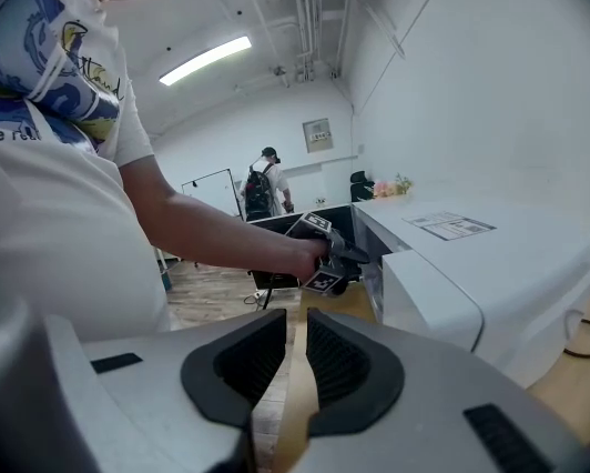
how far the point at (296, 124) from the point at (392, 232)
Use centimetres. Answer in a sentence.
The straight-line distance between the point at (296, 124) and the point at (392, 232) is 301 centimeters.
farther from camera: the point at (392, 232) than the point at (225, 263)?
No.
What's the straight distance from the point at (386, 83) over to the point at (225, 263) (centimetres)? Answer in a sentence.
Taking depth into account, the point at (386, 83) and the point at (225, 263) are 204 centimeters apart.
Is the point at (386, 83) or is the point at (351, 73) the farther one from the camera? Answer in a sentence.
Measured from the camera, the farther of the point at (386, 83) and the point at (351, 73) is the point at (351, 73).
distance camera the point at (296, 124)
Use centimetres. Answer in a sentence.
The z-distance from the camera to the point at (296, 124) is 251 centimeters.
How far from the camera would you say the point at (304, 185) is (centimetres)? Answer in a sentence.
Seen from the camera, the point at (304, 185) lies at a depth of 281 centimeters.
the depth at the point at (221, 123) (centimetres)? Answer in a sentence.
The z-distance from the camera to the point at (221, 123) is 257 centimeters.
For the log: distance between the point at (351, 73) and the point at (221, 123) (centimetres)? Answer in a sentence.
In the real scene, the point at (351, 73) and the point at (221, 123) are separated by 239 centimeters, point to point.
